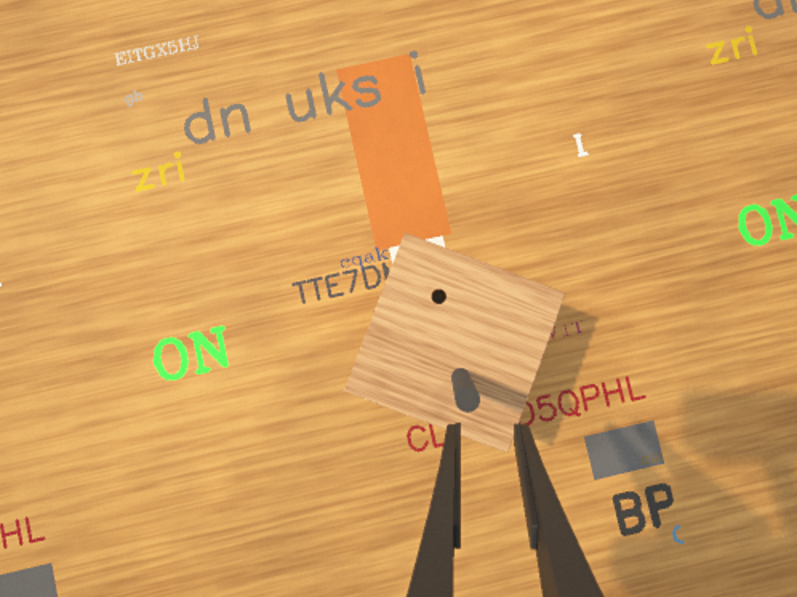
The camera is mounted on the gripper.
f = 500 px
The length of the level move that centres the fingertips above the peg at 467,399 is 0.3 centimetres.
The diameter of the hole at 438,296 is 0.8 centimetres.
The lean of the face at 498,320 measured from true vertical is 90°.
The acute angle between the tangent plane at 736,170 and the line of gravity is 90°.
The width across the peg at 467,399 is 0.9 centimetres.
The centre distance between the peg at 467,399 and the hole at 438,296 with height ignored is 4.1 centimetres.
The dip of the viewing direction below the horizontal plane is 85°.
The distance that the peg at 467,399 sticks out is 5.7 centimetres.
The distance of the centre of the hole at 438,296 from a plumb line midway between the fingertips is 3.9 centimetres.
